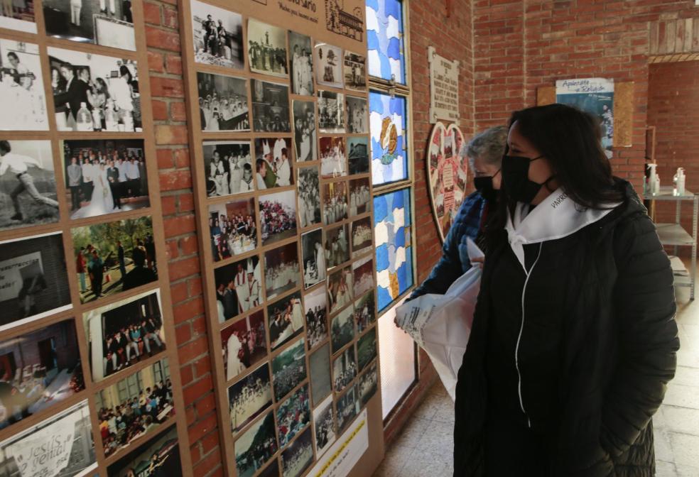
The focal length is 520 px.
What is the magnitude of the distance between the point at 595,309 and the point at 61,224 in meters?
1.40

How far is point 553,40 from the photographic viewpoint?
17.5 ft

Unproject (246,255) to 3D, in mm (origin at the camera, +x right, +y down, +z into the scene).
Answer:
(-345, 56, 1741)

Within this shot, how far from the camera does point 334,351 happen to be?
7.75 feet

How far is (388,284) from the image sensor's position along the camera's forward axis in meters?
3.31

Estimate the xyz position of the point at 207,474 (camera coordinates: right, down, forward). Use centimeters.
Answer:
(-46, 76, 167)

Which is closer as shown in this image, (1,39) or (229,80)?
(1,39)

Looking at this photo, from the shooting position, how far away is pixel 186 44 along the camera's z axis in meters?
1.51

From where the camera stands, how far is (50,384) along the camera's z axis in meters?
1.16

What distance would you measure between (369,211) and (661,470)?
7.30 ft

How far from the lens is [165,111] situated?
1.48 metres

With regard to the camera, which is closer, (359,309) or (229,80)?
(229,80)

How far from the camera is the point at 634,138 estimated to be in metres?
5.29

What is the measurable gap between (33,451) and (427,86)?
335 centimetres

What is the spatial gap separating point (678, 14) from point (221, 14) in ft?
17.0

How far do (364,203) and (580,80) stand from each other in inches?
151

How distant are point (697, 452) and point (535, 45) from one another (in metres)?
4.02

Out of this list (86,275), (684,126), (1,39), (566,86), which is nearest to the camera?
(1,39)

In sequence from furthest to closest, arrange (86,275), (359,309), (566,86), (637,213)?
(566,86) → (359,309) → (637,213) → (86,275)

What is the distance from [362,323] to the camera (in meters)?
2.65

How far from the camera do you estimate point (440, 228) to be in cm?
401

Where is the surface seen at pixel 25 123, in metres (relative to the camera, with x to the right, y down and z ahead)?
(-0.68, -0.24, 1.09)

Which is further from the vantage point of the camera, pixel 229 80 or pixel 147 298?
pixel 229 80
